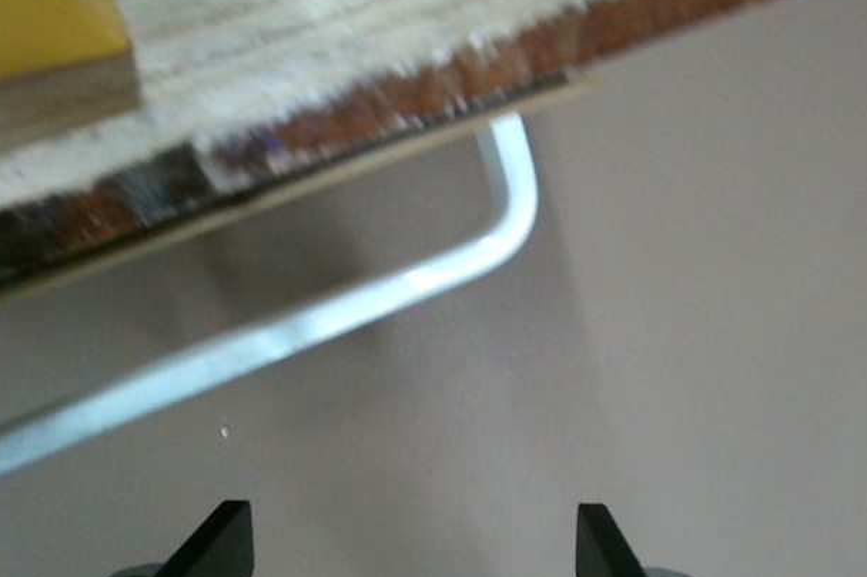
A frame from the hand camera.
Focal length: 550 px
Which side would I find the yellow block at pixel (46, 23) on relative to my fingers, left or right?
For the yellow block at pixel (46, 23), it's left.
